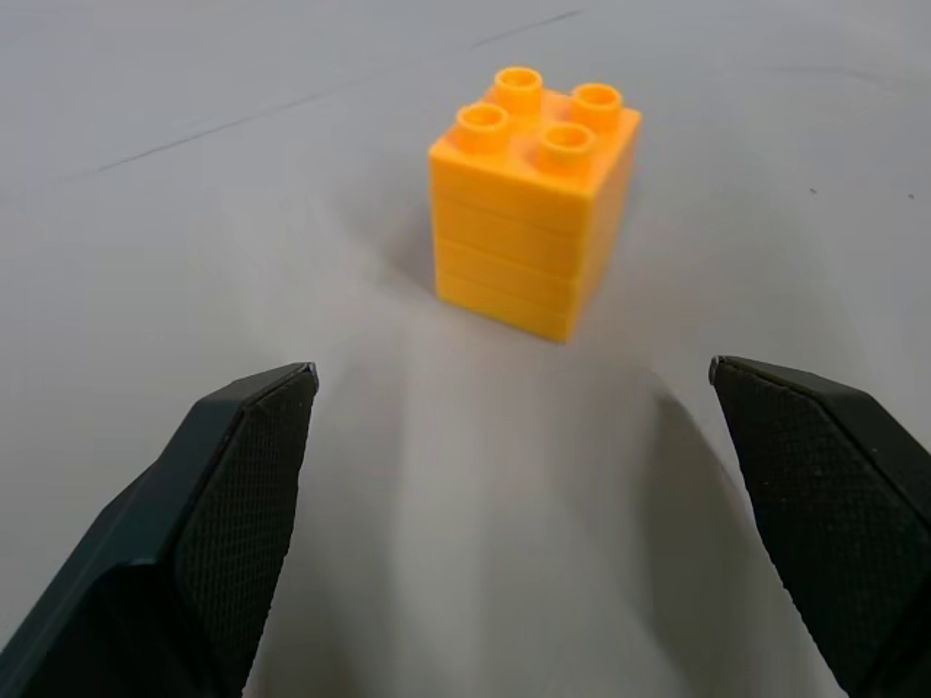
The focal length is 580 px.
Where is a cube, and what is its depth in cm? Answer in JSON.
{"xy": [534, 204], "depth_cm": 10.5}
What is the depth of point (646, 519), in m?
0.102
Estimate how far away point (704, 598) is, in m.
0.093
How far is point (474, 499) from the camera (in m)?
0.105
